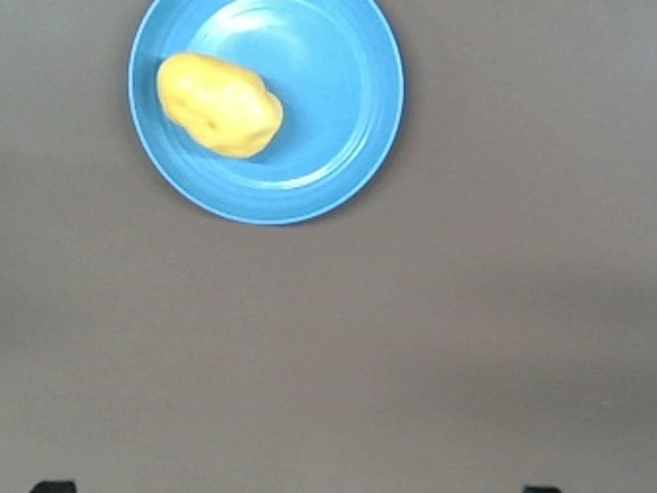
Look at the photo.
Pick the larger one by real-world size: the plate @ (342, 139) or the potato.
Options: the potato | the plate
the plate
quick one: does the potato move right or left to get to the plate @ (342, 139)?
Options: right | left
right
